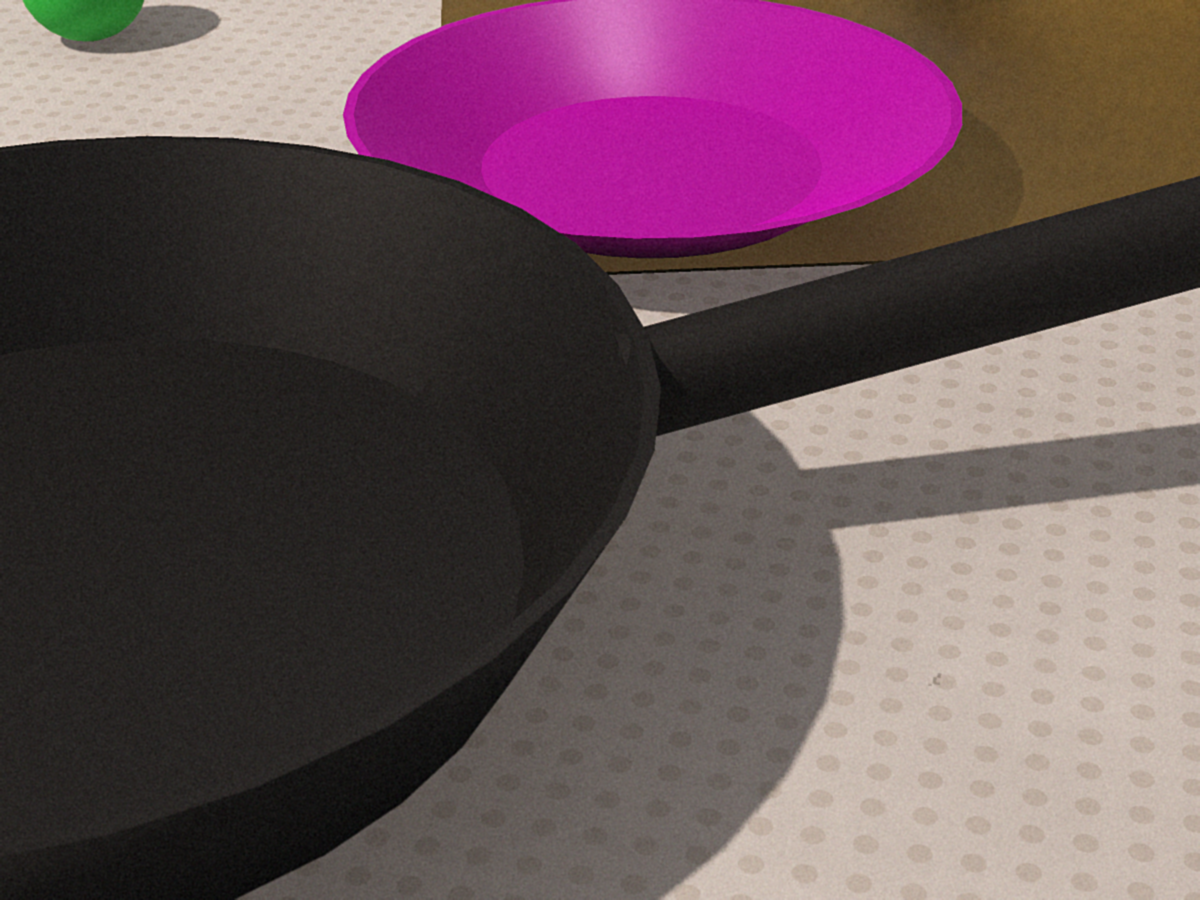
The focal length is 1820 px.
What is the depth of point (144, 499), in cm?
38.3
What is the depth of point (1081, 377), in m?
0.427
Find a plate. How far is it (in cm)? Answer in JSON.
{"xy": [660, 117], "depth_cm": 54.5}
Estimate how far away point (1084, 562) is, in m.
0.368
